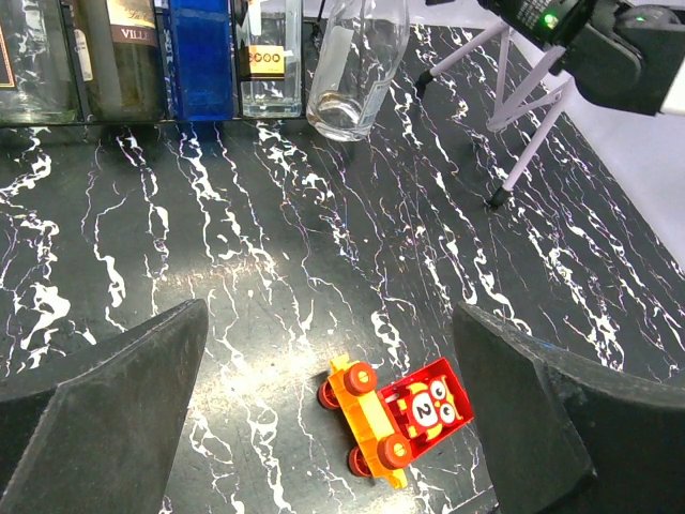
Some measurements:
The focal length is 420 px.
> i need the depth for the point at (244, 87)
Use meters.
The depth is 0.483 meters.
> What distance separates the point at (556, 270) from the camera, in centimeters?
Roughly 58.4 centimeters.
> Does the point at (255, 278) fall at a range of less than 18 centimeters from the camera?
No
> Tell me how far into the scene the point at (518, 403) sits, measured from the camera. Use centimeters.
Depth: 9.7 centimeters.
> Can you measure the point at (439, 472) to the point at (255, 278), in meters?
Estimated: 0.262 meters.
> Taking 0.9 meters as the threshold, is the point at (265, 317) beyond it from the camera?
No
